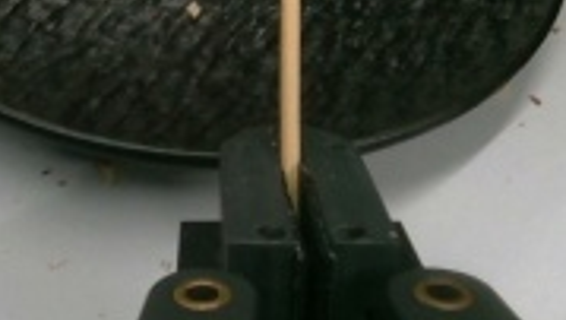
How far is pixel (93, 289) from me, looking through this camera? 14.1 cm
depth from camera for pixel (156, 226) 15.1 cm
In terms of distance to the camera, which is greater: pixel (406, 96) or the black round plate at (428, 4)? The black round plate at (428, 4)
